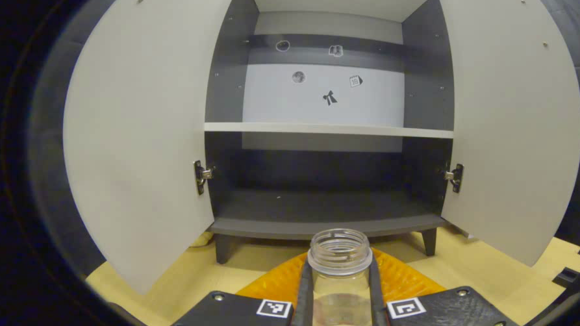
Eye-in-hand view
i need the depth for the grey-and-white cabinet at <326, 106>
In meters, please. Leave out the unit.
0.601
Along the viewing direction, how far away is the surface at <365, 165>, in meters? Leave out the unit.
0.611
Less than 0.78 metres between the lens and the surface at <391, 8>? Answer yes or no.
yes
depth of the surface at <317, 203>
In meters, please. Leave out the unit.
0.507
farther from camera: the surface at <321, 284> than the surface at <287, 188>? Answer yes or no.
no
